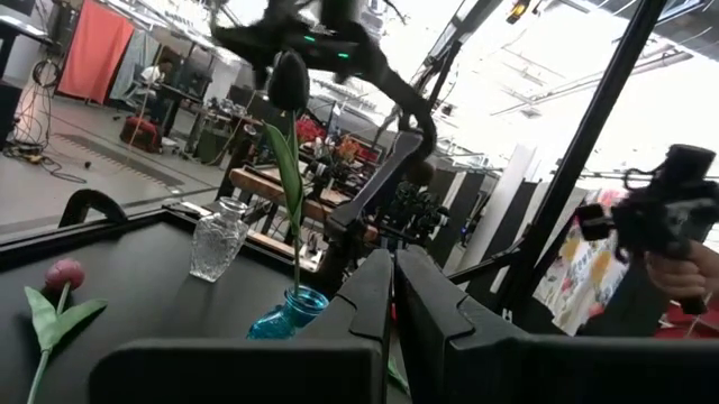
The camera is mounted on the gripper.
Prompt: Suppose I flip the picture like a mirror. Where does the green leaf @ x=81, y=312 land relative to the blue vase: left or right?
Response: Right.

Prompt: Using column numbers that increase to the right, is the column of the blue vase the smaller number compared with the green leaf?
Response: No.

